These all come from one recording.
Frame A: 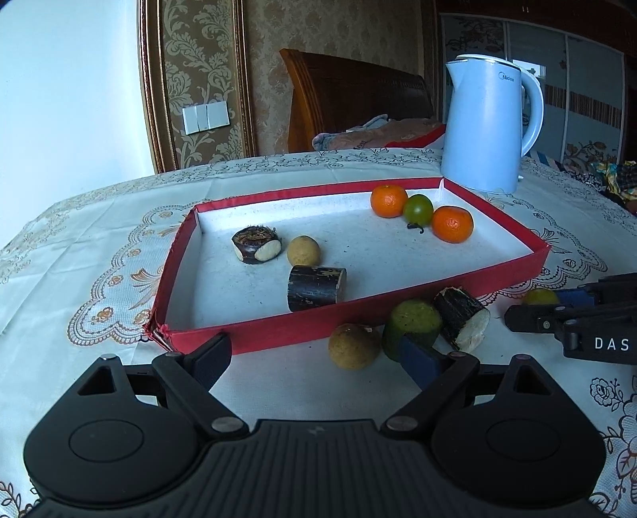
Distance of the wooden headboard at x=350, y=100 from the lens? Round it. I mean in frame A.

approximately 135 cm

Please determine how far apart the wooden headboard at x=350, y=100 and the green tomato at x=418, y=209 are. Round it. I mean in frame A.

approximately 132 cm

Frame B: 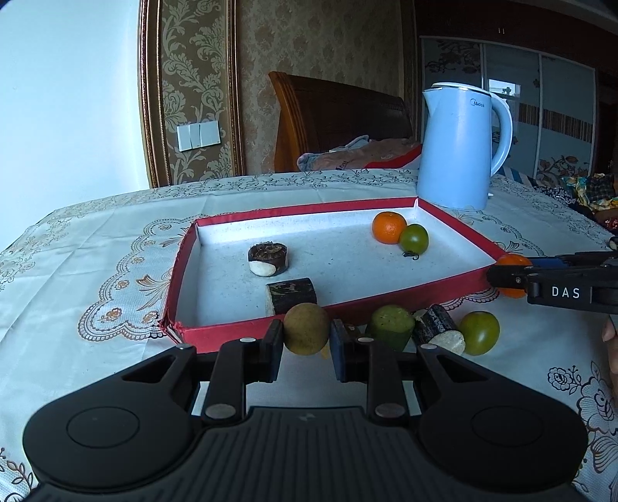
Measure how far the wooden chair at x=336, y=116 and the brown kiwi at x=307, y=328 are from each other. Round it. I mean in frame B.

approximately 156 cm

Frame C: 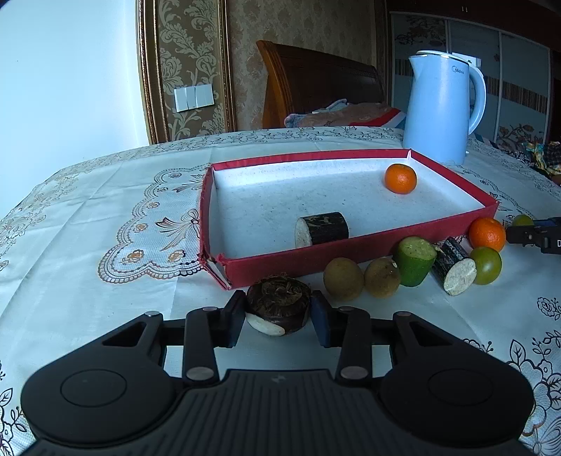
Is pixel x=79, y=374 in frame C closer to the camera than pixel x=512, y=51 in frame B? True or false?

true

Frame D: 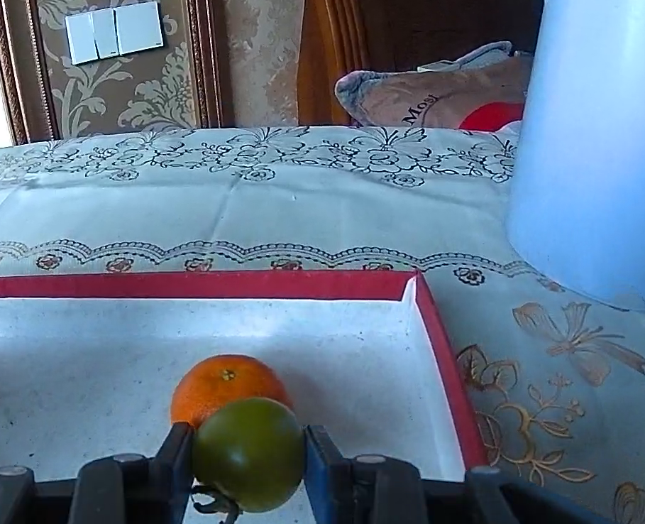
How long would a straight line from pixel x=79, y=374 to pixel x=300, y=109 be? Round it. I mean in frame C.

approximately 141 cm

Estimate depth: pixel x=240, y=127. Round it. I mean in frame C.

approximately 118 cm

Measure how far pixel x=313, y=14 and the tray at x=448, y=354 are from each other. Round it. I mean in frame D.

approximately 105 cm

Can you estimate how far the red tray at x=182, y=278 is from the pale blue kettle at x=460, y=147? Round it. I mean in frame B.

approximately 48 cm

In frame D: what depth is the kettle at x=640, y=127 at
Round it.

approximately 25 cm

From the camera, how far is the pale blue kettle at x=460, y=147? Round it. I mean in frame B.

approximately 43 cm

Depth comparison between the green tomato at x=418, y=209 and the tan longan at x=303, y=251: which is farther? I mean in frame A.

the green tomato

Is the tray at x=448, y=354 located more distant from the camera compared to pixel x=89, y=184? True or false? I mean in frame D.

false

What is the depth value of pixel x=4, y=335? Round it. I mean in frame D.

approximately 24 cm

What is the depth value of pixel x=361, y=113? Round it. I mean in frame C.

approximately 141 cm

